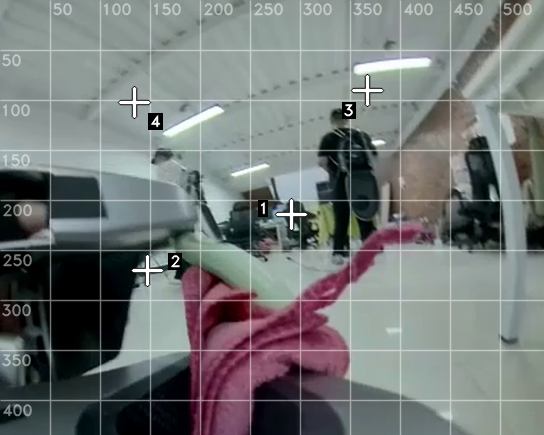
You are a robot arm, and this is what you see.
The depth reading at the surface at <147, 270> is 3.17 meters.
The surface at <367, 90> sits 3.85 meters from the camera.
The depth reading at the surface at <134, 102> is 2.74 meters.
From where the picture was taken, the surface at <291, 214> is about 4.73 meters away.
